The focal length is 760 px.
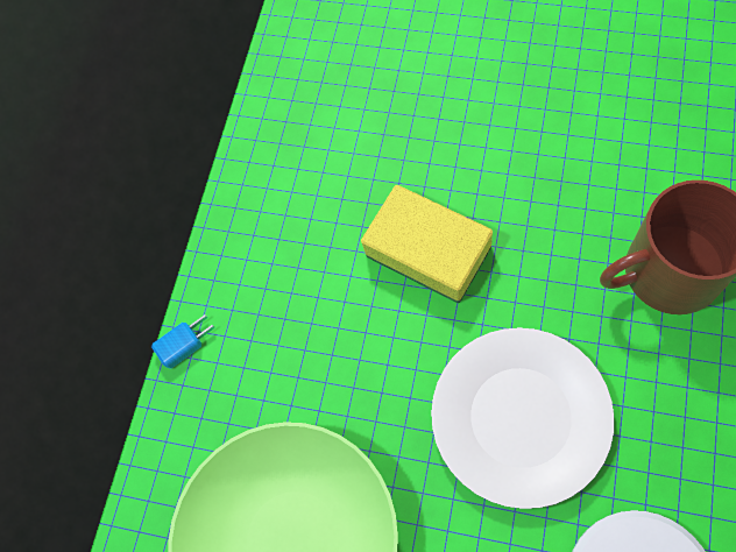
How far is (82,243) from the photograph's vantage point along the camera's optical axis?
34.85 inches

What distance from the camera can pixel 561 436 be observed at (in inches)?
25.41

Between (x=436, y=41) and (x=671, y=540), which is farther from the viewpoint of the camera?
(x=436, y=41)

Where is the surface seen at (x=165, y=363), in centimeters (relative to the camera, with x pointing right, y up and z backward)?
(-18.3, -8.0, -70.0)

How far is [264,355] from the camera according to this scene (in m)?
0.708

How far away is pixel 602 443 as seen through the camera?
629 mm

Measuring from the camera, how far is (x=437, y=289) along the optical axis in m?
0.697

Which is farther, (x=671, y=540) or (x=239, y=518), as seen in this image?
(x=239, y=518)

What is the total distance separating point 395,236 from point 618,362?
22.7 centimetres

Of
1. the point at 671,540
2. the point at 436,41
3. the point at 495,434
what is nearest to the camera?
the point at 671,540

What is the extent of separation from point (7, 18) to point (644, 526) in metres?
0.707

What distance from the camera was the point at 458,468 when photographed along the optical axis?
2.088 ft

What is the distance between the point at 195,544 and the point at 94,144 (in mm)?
475

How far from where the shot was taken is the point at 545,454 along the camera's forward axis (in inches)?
25.27

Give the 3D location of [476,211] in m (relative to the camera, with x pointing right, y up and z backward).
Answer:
(0.105, 0.062, -0.733)

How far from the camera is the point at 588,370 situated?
652mm

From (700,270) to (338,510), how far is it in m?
0.385
